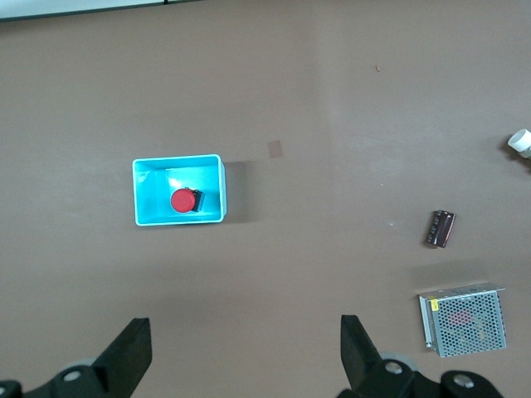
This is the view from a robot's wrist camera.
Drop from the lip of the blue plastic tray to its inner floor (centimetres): 6.8 centimetres
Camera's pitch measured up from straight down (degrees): 3 degrees
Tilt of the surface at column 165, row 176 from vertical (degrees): 88 degrees
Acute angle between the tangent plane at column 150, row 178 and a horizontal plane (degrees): 83 degrees
